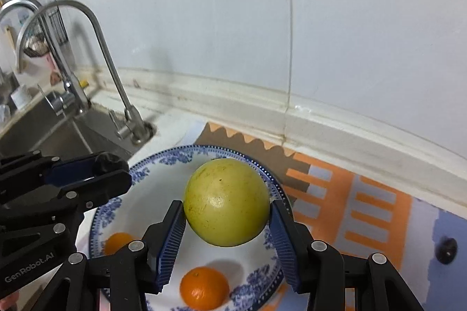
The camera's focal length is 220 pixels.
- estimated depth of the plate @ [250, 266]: 0.17m
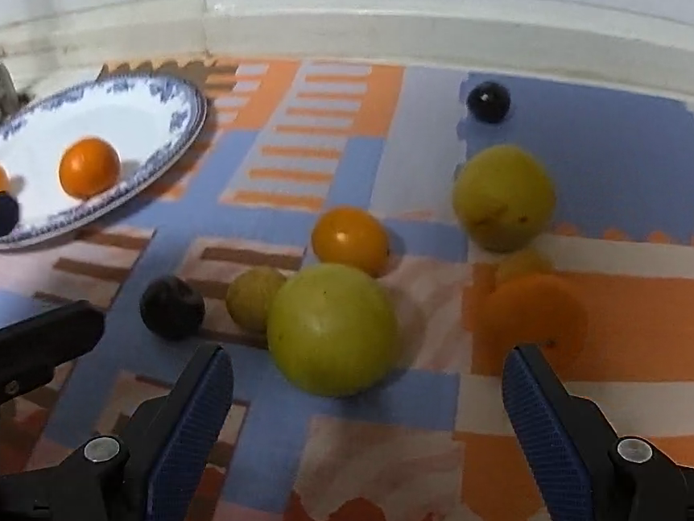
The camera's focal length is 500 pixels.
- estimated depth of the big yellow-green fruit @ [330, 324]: 0.16m
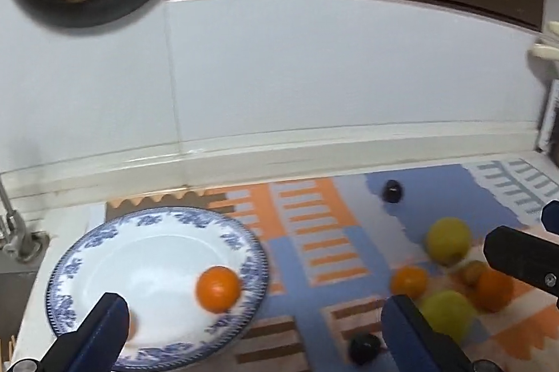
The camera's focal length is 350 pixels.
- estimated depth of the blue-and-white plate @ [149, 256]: 0.35m
